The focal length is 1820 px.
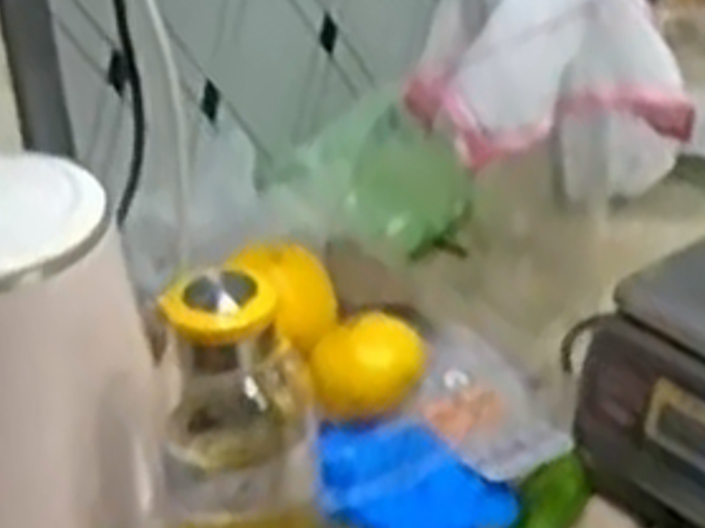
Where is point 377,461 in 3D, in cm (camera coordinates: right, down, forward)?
(1.2, 9.8, 90.0)

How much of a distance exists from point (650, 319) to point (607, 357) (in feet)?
0.11

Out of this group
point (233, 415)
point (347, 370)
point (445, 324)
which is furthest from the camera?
point (445, 324)

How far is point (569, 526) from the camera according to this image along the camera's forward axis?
37.81 inches

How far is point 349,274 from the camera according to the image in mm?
1035

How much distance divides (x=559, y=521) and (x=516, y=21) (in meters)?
0.26

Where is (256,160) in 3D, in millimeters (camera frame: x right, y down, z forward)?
(-61, -66, 1157)

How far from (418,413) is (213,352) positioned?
0.21m

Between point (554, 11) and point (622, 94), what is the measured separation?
63 mm

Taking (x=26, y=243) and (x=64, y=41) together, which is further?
(x=64, y=41)

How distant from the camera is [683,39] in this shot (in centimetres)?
131.9

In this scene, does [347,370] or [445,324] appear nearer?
[347,370]

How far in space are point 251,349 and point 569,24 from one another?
314 millimetres

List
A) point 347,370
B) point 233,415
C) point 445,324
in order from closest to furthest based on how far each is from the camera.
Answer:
point 233,415
point 347,370
point 445,324

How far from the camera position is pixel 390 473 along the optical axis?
89.8 cm

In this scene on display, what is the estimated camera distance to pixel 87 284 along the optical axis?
0.81 metres

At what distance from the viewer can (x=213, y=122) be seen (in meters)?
1.15

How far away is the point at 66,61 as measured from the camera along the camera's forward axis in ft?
3.25

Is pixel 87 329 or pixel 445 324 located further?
pixel 445 324

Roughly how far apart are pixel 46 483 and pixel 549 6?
0.37 metres

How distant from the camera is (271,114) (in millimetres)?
1188

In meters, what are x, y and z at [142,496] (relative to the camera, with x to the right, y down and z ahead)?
(-0.101, 0.112, 0.869)

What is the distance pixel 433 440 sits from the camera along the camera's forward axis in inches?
35.58
